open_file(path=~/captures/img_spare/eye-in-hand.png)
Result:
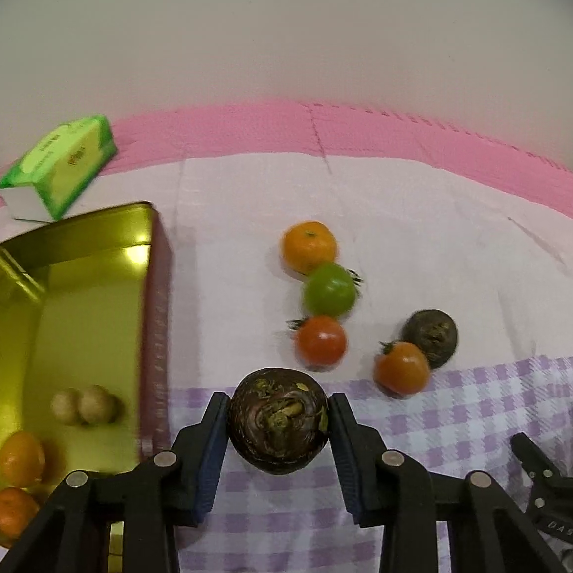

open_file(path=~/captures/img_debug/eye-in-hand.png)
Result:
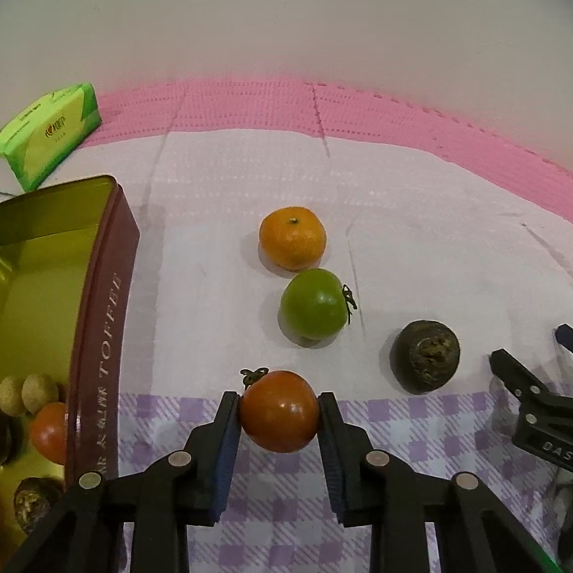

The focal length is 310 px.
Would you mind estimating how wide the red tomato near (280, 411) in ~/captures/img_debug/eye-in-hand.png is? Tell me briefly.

29 millimeters wide.

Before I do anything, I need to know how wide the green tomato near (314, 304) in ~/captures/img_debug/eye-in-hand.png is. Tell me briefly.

Approximately 39 millimeters.

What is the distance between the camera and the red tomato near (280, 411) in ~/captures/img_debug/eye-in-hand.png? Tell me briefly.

Roughly 102 millimeters.

